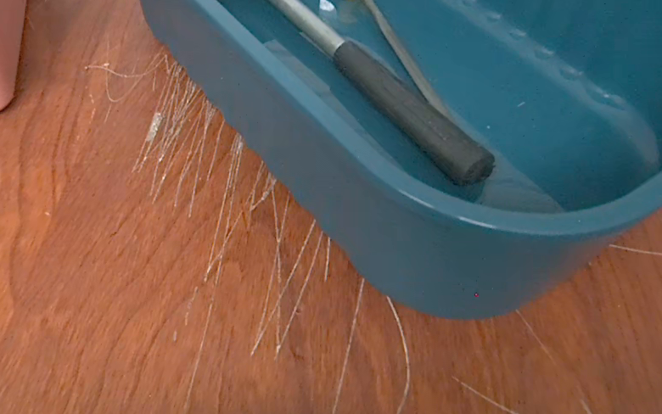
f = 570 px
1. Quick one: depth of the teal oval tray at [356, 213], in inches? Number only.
6.8
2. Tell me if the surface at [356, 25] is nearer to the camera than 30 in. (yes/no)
Yes
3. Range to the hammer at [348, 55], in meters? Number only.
0.251
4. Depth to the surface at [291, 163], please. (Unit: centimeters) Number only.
19.6
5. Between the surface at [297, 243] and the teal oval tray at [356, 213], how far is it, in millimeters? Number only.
35
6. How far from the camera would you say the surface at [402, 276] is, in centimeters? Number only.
17.7
